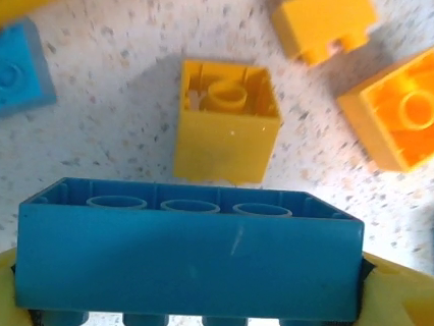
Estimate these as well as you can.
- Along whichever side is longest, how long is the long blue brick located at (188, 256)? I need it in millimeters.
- 63 mm.
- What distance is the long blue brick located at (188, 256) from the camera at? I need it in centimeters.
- 7.1 cm.
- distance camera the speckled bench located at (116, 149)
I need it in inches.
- 5.9 in.
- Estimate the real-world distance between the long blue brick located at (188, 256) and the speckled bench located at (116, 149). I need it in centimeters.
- 8.4 cm.
